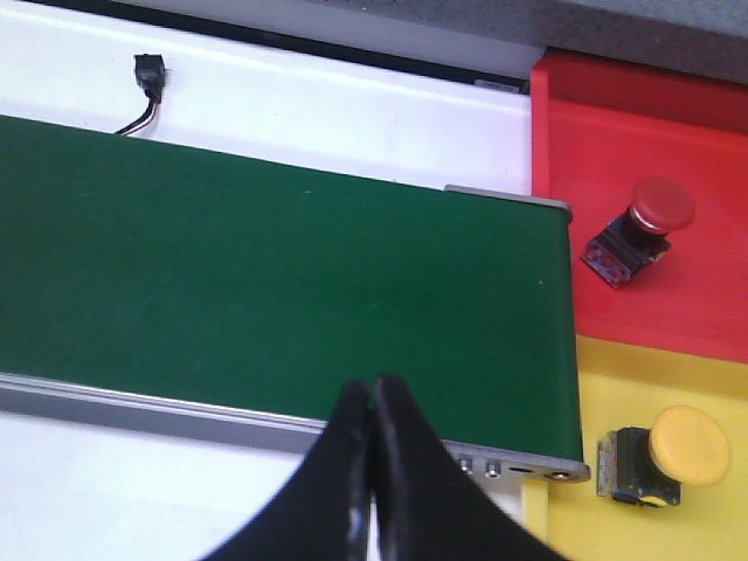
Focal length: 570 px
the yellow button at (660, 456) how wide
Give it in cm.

Just about 3.8 cm.

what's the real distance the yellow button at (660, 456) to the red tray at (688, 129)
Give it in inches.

Looks like 12.9 in.

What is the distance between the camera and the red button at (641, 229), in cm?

The camera is 35.7 cm from the red button at (641, 229).

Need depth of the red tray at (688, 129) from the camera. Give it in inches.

Roughly 19.4 in.

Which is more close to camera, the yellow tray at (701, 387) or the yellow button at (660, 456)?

That would be the yellow button.

